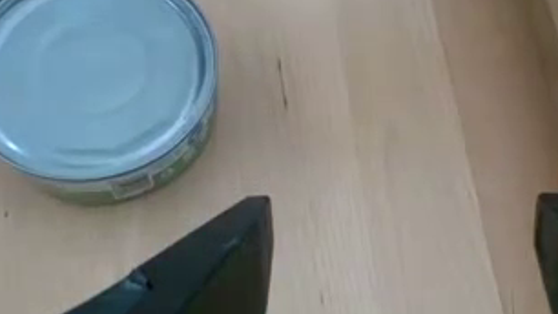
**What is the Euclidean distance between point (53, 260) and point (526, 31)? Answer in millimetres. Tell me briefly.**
The distance is about 222 mm.

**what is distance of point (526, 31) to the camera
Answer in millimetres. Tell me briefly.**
It's about 265 mm away.

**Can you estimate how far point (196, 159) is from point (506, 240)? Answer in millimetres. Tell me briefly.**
Estimated: 127 mm.

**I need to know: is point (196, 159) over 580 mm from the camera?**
no

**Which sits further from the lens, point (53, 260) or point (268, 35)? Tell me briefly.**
Point (268, 35) is further away.

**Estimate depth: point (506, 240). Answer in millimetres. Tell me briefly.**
About 231 mm from the camera.

